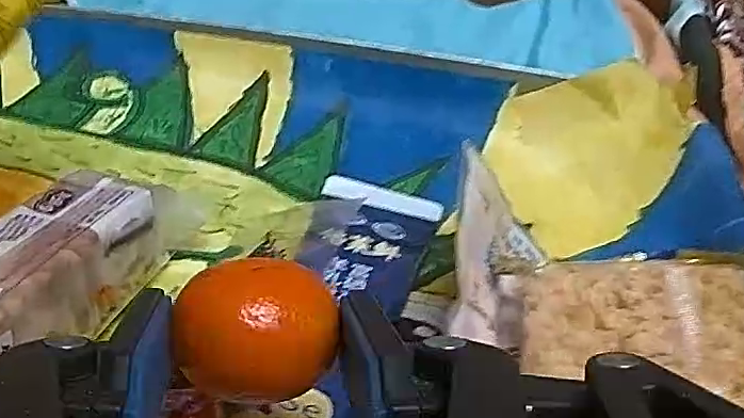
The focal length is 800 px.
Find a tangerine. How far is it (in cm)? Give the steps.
Position in the image: (255, 328)
Edges: (255, 258), (255, 402)
Span in pixels = 402 − 258 = 144 px
Physical span ≈ 2.6 cm
Distance from the camera = focal length × physical span / span in pixels = 800 × 2.6 / 144 = 14.4 cm
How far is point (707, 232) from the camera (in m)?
0.252
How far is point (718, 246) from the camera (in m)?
0.243
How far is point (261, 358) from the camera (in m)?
0.131
